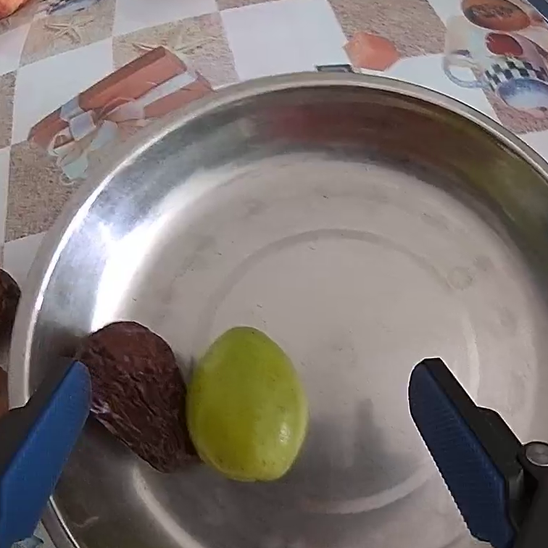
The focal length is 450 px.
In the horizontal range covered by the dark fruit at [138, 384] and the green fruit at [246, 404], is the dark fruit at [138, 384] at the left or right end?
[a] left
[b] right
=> a
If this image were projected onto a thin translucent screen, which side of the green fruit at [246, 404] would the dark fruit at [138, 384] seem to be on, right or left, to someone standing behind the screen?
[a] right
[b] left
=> a
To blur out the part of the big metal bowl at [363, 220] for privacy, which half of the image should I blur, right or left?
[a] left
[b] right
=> b
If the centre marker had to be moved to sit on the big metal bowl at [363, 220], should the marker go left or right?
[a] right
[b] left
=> a
